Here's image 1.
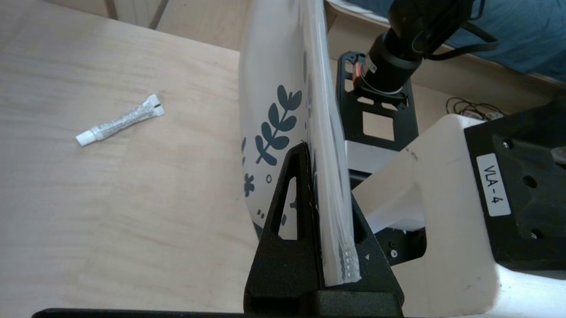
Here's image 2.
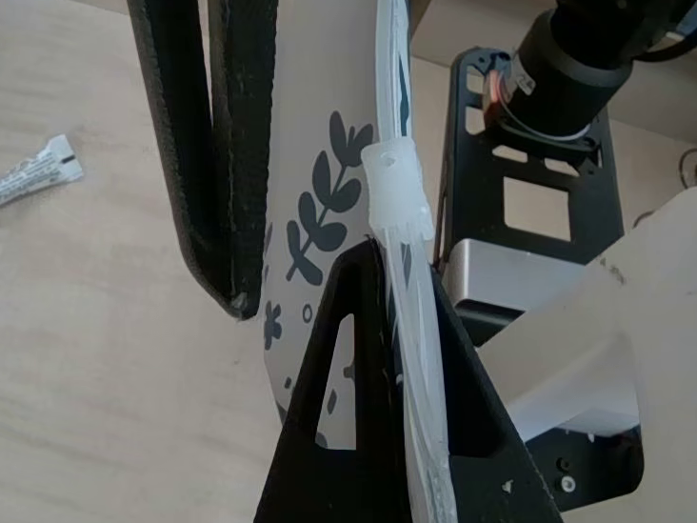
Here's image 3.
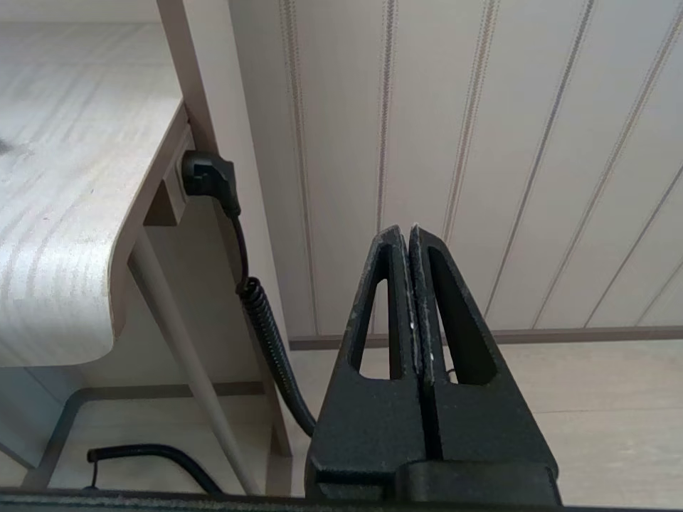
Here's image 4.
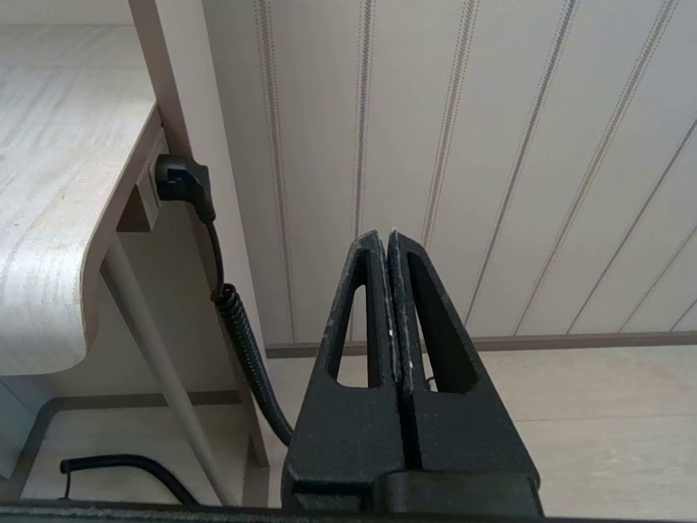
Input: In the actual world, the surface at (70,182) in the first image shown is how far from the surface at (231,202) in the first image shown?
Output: 12.9 cm
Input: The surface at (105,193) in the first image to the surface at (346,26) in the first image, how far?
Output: 133.3 cm
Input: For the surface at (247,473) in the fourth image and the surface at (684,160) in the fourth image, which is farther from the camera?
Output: The surface at (247,473) in the fourth image
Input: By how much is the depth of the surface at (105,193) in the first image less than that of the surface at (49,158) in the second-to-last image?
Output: 6.5 cm
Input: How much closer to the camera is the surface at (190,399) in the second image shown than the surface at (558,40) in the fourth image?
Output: 39.7 cm
